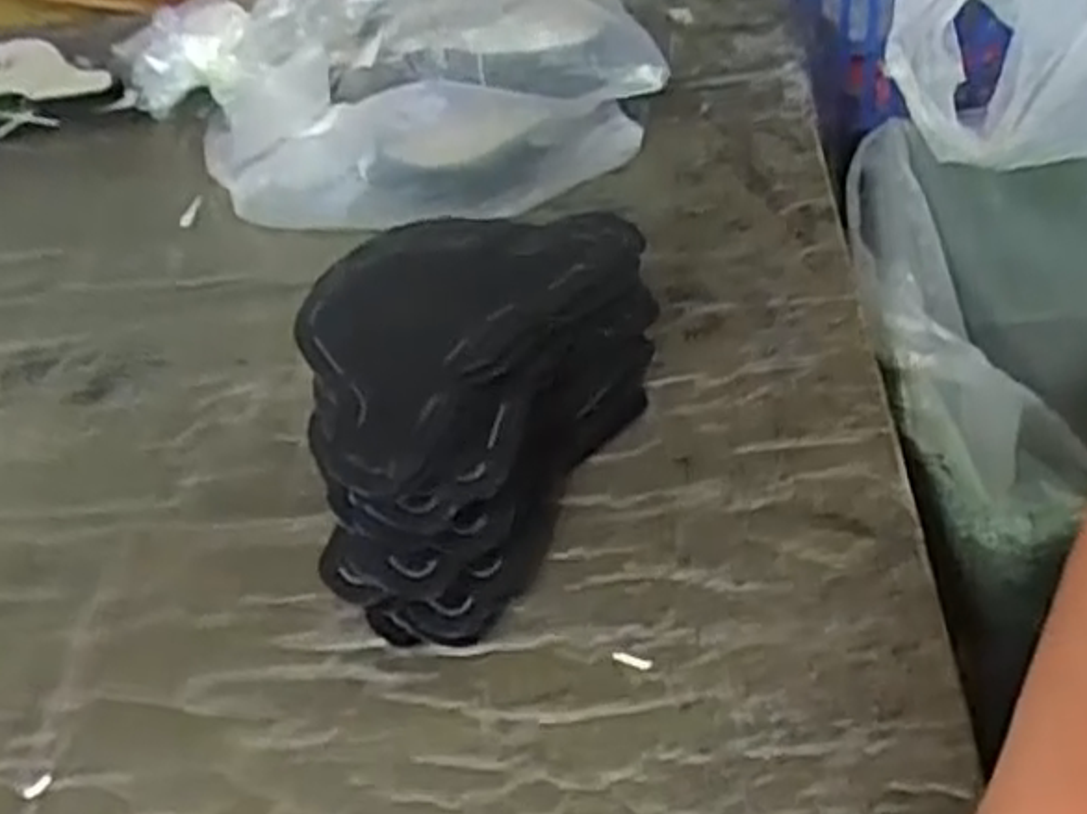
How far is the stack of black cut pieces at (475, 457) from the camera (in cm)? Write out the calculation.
Endpoints: (469, 219), (469, 645)
True span: about 16.4 cm
Span in pixels = 645 - 219 = 426 px
Focal length: about 1210 px
Depth = focal length * true span / span in pixels = 1210 * 16.4 / 426 = 46.6 cm
